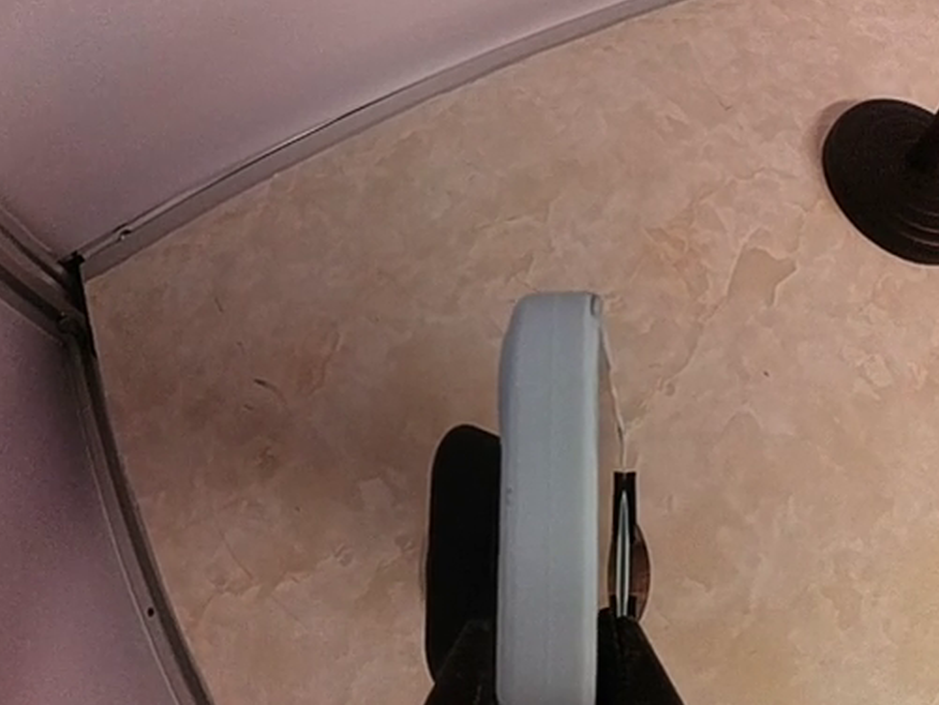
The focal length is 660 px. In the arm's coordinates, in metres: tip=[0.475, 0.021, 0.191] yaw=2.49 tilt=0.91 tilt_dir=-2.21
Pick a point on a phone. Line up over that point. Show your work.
Phone: at (550, 484)
Where the gripper would land: (550, 643)
Gap right in the image ≈ 0.001 m
Gap up in the image ≈ 0.020 m
Image right, in the arm's axes = (cos(yaw), sin(yaw)) = (cos(2.49), sin(2.49)) = (-0.795, 0.606)
Image up, in the arm's axes = (-sin(yaw), cos(yaw)) = (-0.606, -0.795)
Move = gap right × image right + gap up × image up = 0.001 × (-0.795, 0.606) + 0.020 × (-0.606, -0.795) = (-0.013, -0.015) m
Goal = tip + move = (0.475, 0.021) + (-0.013, -0.015) = (0.462, 0.006) m
Distance to move = √((-0.013)² + (-0.015)²) = 0.01985 m
Lined up before moving (within 0.02 m)? 0.01985 < 0.02, so yes
